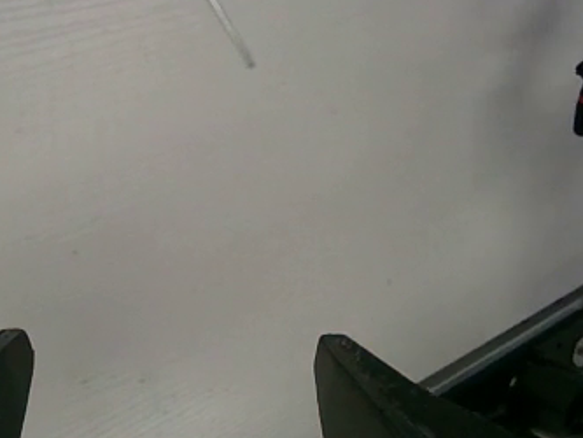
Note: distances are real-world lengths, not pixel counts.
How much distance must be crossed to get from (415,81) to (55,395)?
0.978 feet

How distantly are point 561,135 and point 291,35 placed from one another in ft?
0.912

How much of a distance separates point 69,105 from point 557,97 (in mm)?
392

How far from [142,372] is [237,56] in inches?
7.18

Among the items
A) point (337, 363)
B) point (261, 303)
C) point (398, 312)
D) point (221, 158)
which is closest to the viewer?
point (337, 363)

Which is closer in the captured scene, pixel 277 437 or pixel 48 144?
pixel 48 144

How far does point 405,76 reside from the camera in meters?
0.459

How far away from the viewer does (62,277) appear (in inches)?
13.22

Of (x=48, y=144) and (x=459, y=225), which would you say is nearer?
(x=48, y=144)

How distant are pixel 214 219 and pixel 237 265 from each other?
0.033m

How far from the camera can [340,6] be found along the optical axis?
41.6cm

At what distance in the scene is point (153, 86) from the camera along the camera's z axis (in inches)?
13.80

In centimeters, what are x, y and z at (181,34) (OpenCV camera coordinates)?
(-5.7, -9.5, 35.5)

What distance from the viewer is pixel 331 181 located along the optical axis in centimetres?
43.7

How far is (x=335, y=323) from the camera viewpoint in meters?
0.461

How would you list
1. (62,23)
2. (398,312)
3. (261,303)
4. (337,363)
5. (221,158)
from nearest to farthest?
(337,363)
(62,23)
(221,158)
(261,303)
(398,312)

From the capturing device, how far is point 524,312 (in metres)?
0.594

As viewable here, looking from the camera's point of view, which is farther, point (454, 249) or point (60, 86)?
point (454, 249)

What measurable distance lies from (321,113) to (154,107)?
112 mm

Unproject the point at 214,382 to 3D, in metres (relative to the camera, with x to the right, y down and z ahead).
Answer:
(-0.047, 0.099, 0.408)

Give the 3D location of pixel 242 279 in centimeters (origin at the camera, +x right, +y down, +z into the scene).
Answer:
(-3.0, 3.6, 40.7)

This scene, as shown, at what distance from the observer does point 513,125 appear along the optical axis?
0.536 metres

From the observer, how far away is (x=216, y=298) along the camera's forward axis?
0.397 metres
